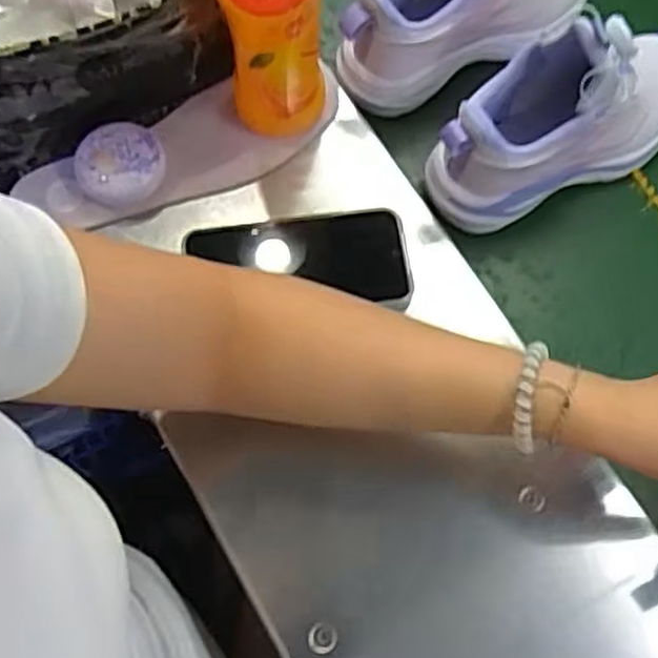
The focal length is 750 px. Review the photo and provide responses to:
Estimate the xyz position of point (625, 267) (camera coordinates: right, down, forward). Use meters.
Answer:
(0.227, -0.047, 0.555)

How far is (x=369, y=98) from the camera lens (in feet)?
1.91

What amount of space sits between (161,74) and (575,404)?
356mm

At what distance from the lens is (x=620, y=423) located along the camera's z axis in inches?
14.52

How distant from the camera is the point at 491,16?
552 mm

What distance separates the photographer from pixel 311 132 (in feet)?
1.83

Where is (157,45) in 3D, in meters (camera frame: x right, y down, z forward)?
(-0.106, -0.179, 0.484)

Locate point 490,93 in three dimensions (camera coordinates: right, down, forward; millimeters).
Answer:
(114, -163, 516)

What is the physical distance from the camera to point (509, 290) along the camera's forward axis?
0.55 m

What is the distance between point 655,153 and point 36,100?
0.45m

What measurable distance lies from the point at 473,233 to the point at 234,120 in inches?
7.73

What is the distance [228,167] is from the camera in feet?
1.81

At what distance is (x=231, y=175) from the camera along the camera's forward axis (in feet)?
1.80

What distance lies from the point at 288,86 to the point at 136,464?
282mm

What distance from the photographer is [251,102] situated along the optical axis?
53.1cm

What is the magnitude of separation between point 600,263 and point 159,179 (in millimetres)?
328

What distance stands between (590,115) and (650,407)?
0.21 metres

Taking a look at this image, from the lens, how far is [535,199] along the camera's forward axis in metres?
0.54
